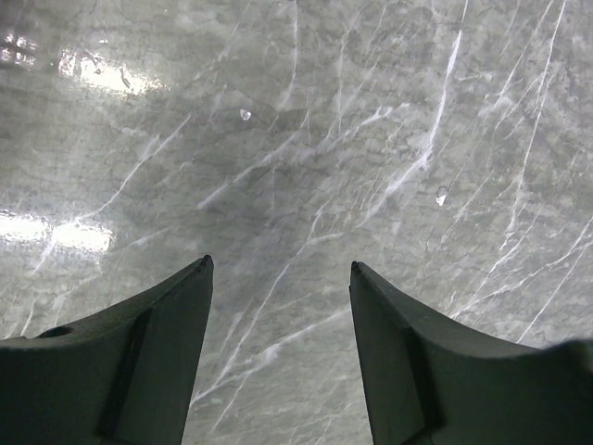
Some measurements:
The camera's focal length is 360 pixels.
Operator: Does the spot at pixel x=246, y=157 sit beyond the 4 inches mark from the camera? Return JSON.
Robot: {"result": true}
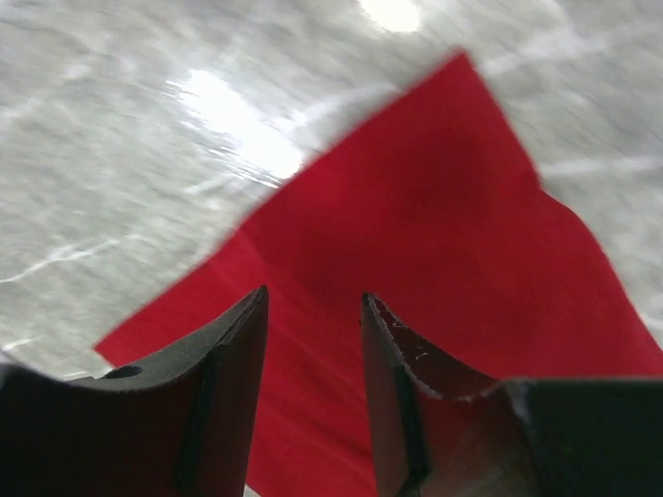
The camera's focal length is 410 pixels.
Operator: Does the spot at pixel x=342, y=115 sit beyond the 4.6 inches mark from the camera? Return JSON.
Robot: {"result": true}
